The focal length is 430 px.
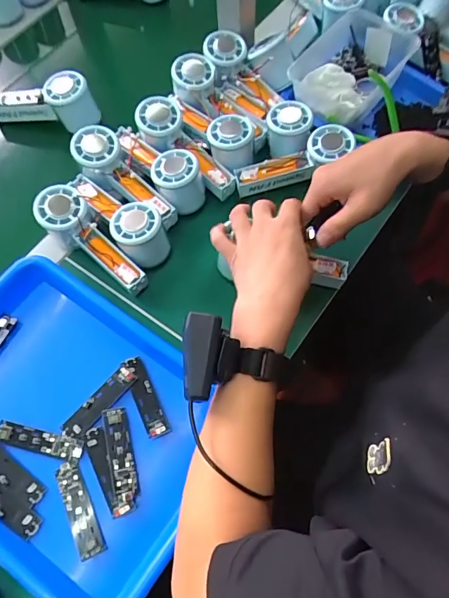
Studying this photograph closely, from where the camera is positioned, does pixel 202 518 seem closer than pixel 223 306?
Yes

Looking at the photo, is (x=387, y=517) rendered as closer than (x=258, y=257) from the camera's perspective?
Yes

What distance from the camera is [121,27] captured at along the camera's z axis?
0.783 metres

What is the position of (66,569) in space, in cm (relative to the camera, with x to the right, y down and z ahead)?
(-14.8, 25.4, 40.0)

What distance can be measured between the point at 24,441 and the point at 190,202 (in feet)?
1.081

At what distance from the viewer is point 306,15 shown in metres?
0.631

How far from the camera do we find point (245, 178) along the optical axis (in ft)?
1.815

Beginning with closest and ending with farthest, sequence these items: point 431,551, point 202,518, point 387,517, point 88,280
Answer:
point 431,551
point 387,517
point 202,518
point 88,280

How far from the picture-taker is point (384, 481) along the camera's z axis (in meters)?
0.270

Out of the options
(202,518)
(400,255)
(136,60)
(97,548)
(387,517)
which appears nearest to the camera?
(387,517)

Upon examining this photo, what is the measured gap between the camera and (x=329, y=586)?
21.9cm

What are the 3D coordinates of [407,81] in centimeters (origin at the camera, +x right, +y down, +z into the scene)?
(25.4, -30.1, 60.9)

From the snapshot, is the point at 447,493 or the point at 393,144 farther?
the point at 393,144

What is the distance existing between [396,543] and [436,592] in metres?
0.038

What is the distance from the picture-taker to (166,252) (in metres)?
0.535

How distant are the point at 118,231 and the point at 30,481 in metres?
0.278

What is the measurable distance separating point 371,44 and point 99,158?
1.348 ft

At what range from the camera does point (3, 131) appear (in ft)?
2.175

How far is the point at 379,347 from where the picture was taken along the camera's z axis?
2.088ft

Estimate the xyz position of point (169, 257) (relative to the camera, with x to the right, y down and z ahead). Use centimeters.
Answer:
(-6.8, -5.1, 54.7)

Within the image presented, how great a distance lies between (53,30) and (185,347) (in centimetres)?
71.5

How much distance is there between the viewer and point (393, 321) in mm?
628

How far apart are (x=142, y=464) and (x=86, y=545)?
0.289 feet
